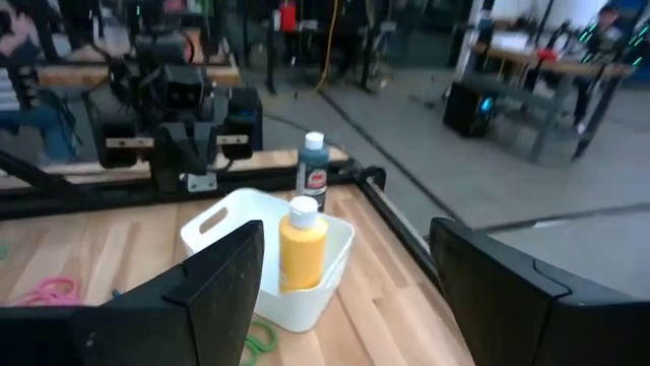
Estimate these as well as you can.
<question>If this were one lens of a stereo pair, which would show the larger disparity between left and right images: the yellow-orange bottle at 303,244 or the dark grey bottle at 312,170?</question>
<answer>the yellow-orange bottle</answer>
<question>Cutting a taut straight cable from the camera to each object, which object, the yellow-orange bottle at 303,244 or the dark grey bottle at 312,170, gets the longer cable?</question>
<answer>the dark grey bottle</answer>
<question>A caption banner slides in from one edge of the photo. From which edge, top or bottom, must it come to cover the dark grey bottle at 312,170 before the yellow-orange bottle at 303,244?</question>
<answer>top</answer>
